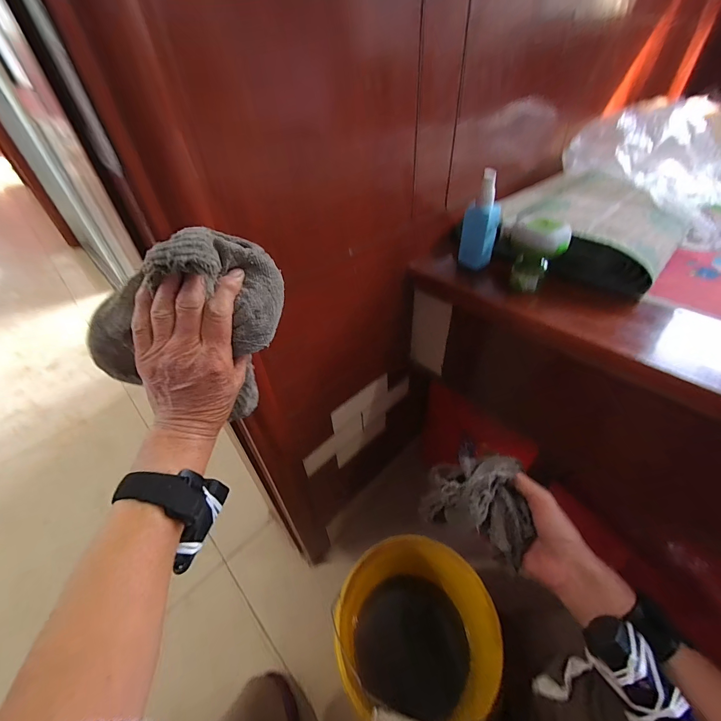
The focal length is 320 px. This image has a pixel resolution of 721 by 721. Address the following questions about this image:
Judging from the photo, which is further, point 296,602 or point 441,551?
point 296,602

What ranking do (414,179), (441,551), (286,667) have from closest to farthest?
(414,179) < (441,551) < (286,667)

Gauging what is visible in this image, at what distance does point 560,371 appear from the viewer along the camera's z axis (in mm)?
507

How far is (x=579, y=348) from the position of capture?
0.374 meters

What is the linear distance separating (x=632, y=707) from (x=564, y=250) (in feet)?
1.385

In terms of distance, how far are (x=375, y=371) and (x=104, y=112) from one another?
1.509 feet

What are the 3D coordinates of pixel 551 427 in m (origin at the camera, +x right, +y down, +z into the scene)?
(0.335, 0.118, 0.566)

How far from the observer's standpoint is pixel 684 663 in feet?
0.867

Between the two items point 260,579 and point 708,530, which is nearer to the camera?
point 708,530

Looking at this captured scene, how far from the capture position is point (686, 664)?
263 millimetres

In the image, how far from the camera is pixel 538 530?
1.092 feet

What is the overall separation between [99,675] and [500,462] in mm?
345

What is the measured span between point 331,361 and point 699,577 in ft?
2.260

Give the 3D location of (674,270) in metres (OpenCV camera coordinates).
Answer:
(0.483, -0.139, 0.496)

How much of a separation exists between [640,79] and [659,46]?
0.201ft

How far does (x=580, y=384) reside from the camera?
479 millimetres

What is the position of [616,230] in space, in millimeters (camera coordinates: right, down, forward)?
(334, -170, 422)

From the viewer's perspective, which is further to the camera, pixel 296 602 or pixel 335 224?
pixel 296 602

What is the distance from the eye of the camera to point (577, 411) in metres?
0.504

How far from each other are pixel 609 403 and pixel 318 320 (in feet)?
1.368

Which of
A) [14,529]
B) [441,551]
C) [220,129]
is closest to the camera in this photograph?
[220,129]

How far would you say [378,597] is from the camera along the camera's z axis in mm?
956

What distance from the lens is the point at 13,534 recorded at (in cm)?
88.1
